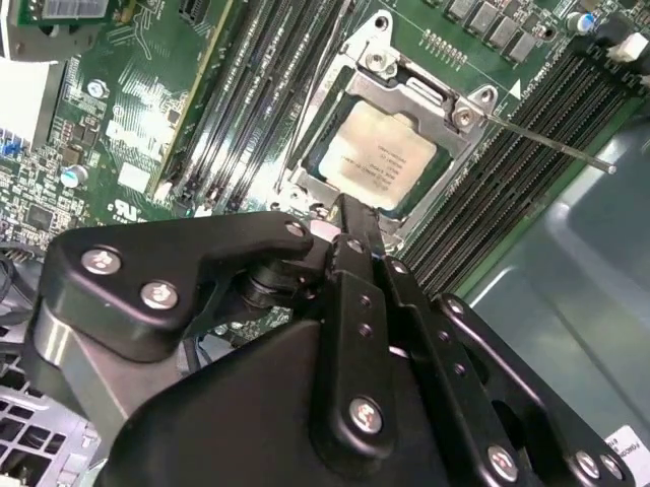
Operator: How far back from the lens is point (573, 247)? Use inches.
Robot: About 7.2 in from the camera.
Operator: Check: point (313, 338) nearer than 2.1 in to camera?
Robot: no
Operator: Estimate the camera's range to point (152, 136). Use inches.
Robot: Its depth is about 7.4 in.
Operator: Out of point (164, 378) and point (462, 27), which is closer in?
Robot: Point (164, 378) sits closer.
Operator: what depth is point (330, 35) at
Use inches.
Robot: 6.5 in from the camera.
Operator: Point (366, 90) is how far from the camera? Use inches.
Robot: I'd say 6.7 in.
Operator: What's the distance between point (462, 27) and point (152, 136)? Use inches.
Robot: Straight line: 5.7 in.
